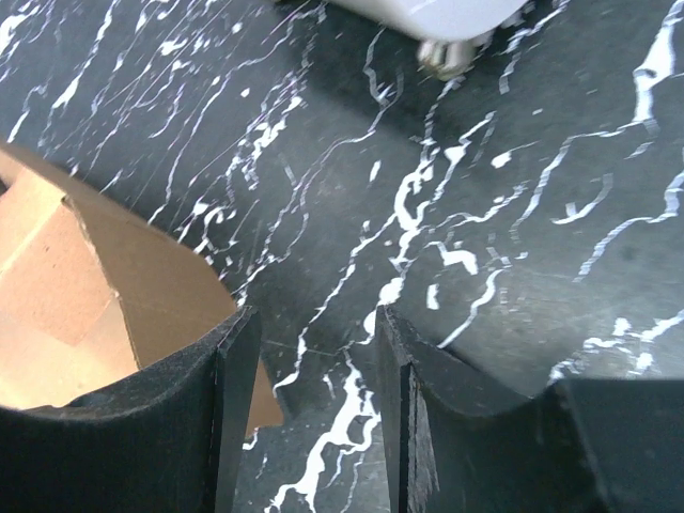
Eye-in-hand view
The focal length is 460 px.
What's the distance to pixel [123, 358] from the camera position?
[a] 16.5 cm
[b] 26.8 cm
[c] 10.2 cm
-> [b] 26.8 cm
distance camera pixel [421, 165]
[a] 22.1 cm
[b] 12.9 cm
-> [a] 22.1 cm
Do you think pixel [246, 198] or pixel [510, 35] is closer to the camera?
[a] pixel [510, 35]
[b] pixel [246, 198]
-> [a] pixel [510, 35]
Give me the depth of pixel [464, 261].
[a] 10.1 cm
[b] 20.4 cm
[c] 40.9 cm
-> [b] 20.4 cm
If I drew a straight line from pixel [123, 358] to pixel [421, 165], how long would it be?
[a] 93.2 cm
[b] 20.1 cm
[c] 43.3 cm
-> [b] 20.1 cm
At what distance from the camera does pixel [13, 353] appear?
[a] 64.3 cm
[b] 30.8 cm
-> [b] 30.8 cm
